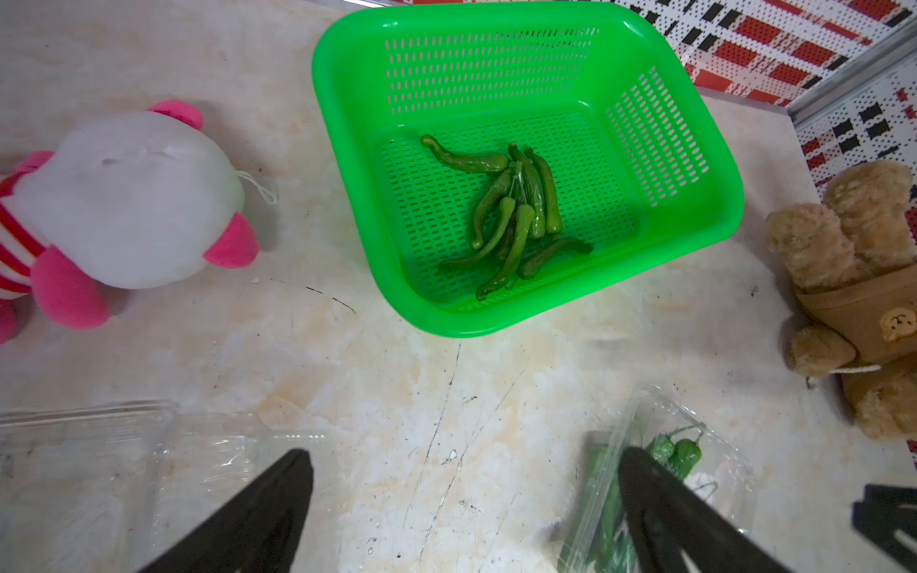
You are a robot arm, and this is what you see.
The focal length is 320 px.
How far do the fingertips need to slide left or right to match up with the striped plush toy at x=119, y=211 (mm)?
To line the gripper up with the striped plush toy at x=119, y=211, it needs to move 214 millimeters left.

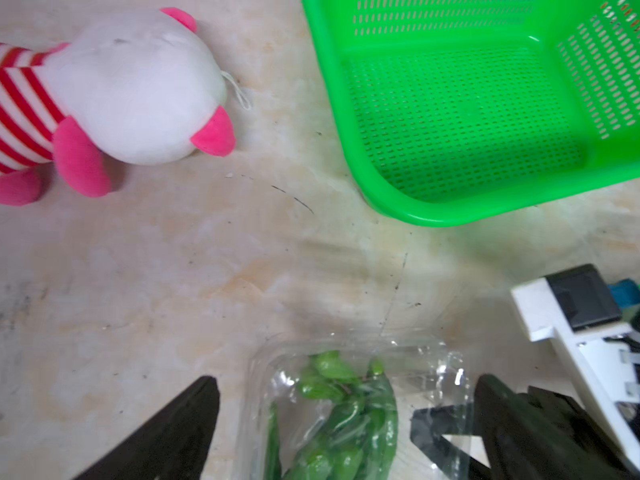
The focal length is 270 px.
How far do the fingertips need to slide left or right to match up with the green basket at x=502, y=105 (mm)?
To line the gripper up with the green basket at x=502, y=105, it needs to move 195 millimeters right.

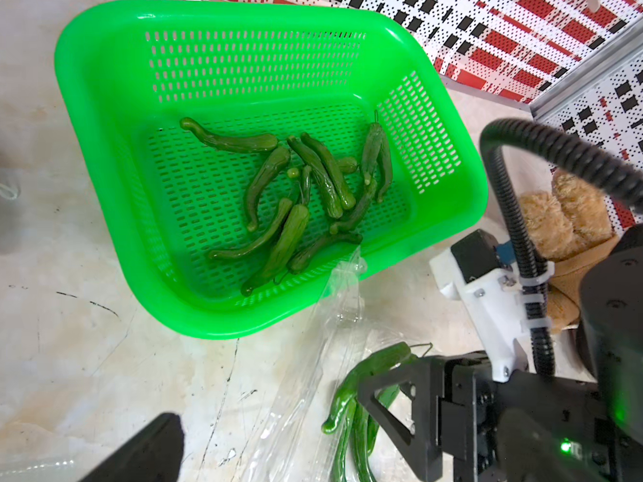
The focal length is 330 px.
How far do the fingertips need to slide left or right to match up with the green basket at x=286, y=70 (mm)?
To line the gripper up with the green basket at x=286, y=70, it needs to move 61 millimeters left.

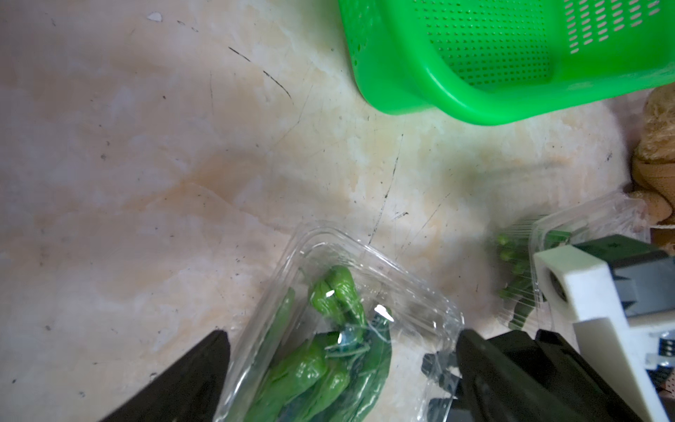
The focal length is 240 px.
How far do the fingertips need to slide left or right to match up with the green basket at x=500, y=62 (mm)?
To line the gripper up with the green basket at x=500, y=62, it needs to move 177 millimeters right.

